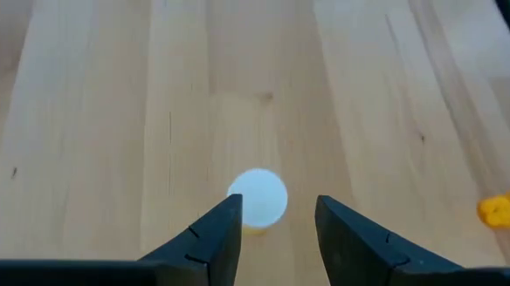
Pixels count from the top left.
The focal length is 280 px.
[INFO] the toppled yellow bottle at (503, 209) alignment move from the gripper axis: 156 mm right and 40 mm down
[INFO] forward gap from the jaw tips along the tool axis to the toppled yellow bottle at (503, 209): 68 mm
